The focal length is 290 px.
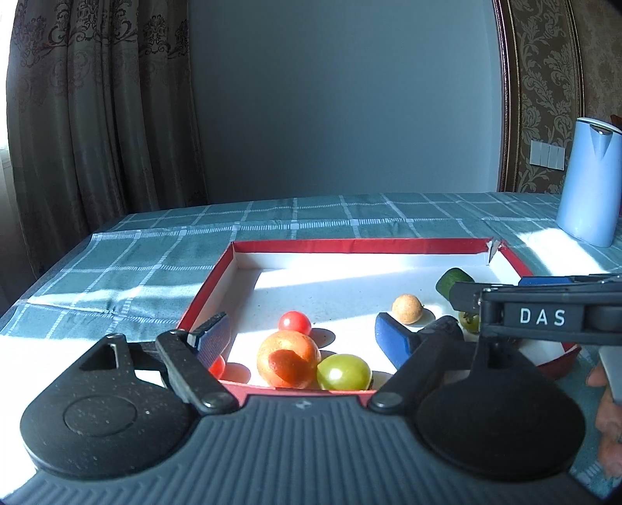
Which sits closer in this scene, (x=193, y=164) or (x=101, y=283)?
(x=101, y=283)

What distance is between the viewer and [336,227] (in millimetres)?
441

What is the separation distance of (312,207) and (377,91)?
2.239 ft

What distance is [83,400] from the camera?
4.8 centimetres

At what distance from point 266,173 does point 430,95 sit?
2.361ft

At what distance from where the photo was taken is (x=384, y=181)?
106.8 centimetres

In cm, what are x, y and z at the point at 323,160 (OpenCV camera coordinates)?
(7.7, -33.4, 109.1)

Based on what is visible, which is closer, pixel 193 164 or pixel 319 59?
pixel 319 59

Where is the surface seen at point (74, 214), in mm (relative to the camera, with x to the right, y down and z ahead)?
(-646, -92, 626)

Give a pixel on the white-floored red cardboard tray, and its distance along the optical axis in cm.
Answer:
(389, 249), 31.0 cm

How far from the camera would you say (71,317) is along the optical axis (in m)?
0.247

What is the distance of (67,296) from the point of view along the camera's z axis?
0.938 ft

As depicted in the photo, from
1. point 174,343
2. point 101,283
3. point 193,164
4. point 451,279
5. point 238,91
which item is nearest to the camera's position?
point 174,343

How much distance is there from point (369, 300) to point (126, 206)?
34.71 inches

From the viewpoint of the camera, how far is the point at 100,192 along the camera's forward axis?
26.17 inches

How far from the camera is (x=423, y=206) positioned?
0.515 metres

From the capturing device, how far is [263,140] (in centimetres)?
110.7

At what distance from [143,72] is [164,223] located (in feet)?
2.517
